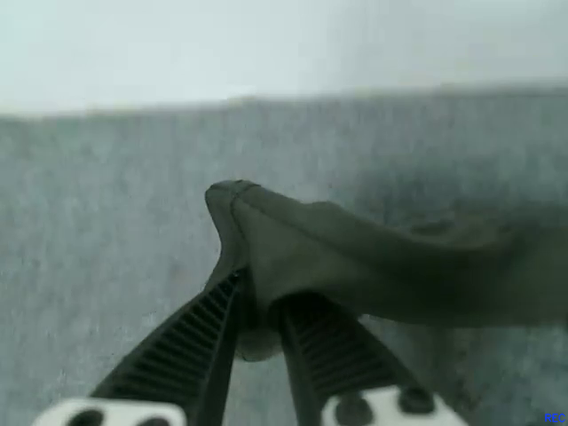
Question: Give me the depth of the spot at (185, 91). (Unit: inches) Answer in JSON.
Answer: {"value_in": 16.8}

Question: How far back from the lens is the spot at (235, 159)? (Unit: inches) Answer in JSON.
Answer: {"value_in": 15.7}

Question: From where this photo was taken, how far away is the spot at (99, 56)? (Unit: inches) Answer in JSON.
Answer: {"value_in": 15.2}

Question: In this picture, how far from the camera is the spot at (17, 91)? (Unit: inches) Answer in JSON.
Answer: {"value_in": 16.8}

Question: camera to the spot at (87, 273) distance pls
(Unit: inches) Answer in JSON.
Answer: {"value_in": 14.4}

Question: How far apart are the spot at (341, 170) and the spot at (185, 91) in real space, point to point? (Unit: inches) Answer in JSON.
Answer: {"value_in": 7.4}

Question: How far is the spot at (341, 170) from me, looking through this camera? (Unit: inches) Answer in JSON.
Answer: {"value_in": 15.1}

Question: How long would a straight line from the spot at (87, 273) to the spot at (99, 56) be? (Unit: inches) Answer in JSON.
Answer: {"value_in": 8.1}

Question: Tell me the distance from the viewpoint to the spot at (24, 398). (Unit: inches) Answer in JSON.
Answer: {"value_in": 13.0}

